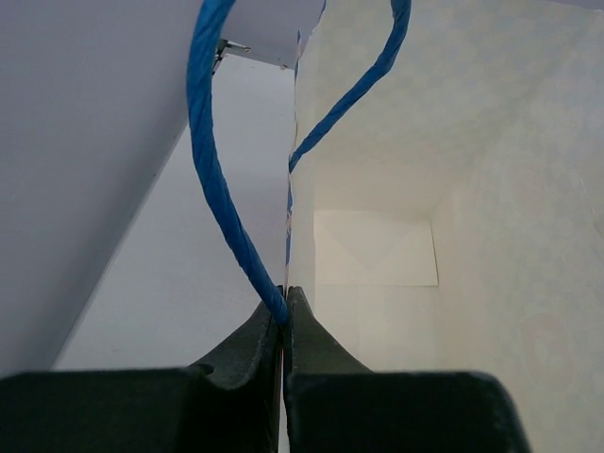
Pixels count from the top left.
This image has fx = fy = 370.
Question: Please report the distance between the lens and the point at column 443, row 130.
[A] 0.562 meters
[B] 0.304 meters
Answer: B

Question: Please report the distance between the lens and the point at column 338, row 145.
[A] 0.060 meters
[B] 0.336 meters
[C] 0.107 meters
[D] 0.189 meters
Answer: B

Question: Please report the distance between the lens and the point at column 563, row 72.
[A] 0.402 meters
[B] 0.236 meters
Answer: B

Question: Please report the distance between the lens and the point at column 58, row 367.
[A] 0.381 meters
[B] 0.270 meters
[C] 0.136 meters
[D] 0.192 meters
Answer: A

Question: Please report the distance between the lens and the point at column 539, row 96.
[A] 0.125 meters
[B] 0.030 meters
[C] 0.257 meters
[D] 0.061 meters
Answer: C

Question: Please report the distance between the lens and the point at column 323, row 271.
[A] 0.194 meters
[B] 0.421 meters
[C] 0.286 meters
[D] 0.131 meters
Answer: B

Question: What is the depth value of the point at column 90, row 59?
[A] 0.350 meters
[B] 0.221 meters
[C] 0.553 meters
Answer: A

